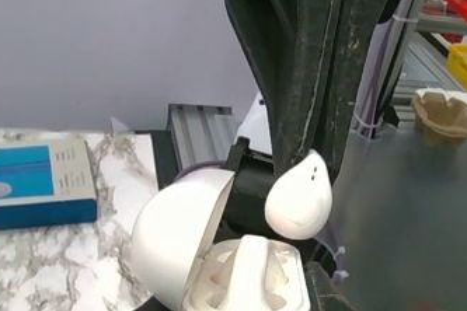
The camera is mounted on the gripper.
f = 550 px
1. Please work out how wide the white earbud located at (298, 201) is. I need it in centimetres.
1.8 centimetres.
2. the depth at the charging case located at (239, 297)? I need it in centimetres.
9.7 centimetres.
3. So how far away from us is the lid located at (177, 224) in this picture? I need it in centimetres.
9.9 centimetres.
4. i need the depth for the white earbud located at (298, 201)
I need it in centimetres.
13.2 centimetres.
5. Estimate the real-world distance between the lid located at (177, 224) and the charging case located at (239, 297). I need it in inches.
0.7 inches.
